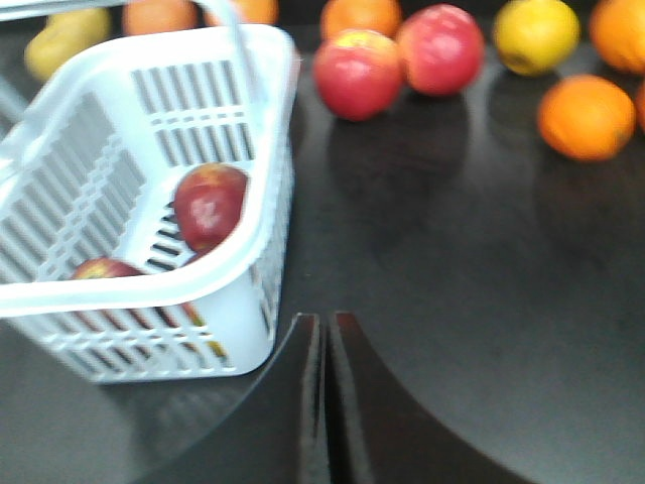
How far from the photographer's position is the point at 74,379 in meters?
0.397

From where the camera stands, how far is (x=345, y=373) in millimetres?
88

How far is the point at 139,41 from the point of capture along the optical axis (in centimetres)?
44.0

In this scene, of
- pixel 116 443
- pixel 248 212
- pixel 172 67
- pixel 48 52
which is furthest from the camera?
pixel 48 52

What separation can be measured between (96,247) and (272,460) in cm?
41.6

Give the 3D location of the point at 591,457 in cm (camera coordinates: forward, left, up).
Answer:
(30.8, -16.5, -14.0)

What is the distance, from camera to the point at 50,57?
682 millimetres

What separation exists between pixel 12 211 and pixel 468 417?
341 millimetres

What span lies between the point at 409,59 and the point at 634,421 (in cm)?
39.1

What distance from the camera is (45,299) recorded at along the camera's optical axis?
0.269m

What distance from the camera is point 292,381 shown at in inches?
3.32

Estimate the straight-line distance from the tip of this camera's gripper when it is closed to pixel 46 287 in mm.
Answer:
206

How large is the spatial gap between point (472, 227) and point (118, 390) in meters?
0.323

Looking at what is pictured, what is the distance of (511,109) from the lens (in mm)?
551

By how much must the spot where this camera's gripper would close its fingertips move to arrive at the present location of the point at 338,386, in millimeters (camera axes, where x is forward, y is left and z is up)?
(-33, -3, 2)

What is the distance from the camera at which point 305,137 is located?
568mm

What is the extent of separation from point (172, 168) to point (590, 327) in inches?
16.37

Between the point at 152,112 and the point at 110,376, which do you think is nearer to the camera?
the point at 110,376

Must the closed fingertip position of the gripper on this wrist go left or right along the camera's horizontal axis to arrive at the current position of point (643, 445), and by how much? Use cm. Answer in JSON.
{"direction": "right", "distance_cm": 19.8}

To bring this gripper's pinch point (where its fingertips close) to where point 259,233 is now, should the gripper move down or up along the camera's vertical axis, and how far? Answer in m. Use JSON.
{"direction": "up", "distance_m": 0.028}

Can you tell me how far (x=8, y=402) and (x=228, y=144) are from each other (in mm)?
293

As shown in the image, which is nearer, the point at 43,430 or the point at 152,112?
the point at 43,430

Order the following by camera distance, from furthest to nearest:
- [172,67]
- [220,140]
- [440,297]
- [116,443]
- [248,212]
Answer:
[220,140] > [172,67] > [440,297] > [116,443] > [248,212]

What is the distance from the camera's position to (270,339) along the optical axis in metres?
0.376

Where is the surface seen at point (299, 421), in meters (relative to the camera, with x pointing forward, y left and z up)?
(0.072, 0.003, -0.028)

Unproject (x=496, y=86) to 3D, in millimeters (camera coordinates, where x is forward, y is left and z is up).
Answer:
(584, -203, 168)
